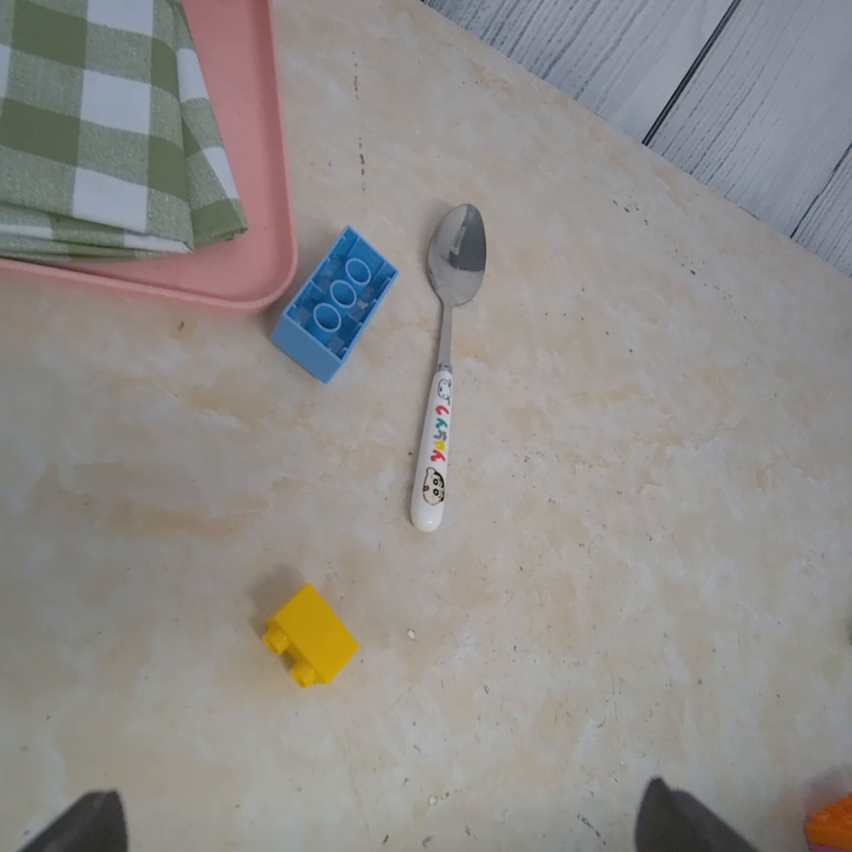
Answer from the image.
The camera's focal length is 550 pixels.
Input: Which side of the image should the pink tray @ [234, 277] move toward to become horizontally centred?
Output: right
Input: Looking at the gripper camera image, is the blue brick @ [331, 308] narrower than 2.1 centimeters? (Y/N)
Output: N
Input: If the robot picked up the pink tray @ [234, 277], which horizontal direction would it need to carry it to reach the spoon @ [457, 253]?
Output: right
